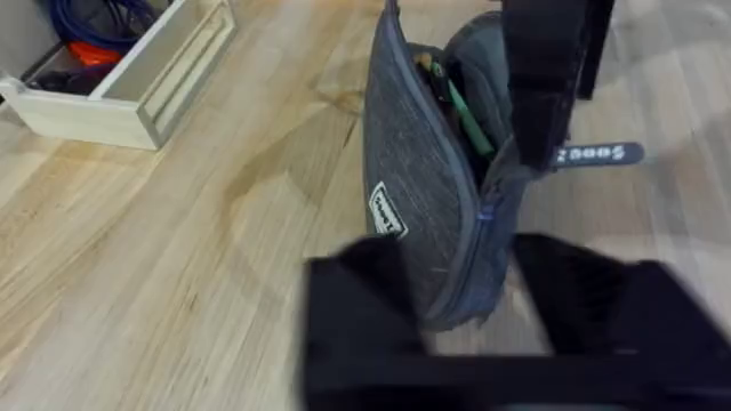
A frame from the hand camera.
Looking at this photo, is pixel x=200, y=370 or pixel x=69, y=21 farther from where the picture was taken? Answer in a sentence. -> Comparing how far pixel x=200, y=370 and pixel x=69, y=21 are from the camera, the farther is pixel x=69, y=21.
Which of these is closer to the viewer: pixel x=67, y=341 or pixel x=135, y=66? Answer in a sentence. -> Of pixel x=67, y=341 and pixel x=135, y=66, the lower depth value goes to pixel x=67, y=341.
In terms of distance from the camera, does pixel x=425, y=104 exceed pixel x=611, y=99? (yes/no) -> no
